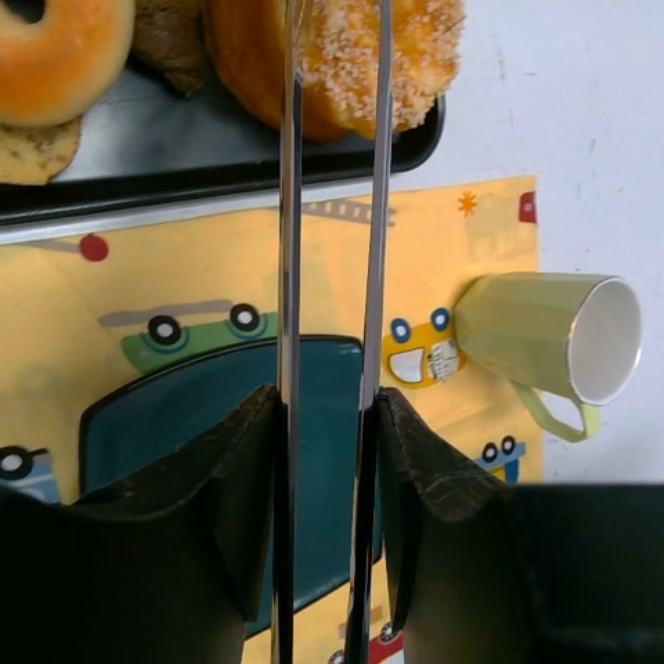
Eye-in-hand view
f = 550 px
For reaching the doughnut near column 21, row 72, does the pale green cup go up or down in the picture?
Up
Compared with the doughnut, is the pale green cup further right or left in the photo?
Right
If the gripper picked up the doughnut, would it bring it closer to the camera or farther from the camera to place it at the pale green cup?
Farther
